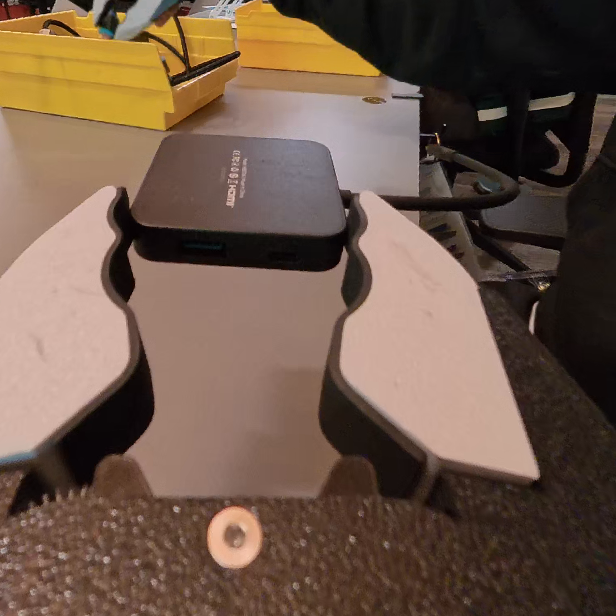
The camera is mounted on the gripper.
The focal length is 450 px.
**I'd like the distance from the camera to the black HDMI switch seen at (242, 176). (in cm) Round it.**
13 centimeters.

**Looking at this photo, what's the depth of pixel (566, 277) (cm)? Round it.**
32 centimeters.

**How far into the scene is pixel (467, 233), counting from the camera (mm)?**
823 millimeters.

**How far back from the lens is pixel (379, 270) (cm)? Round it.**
10 centimeters.

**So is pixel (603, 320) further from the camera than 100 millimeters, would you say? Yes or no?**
Yes.

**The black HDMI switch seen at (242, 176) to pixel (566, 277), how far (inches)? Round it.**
10 inches.

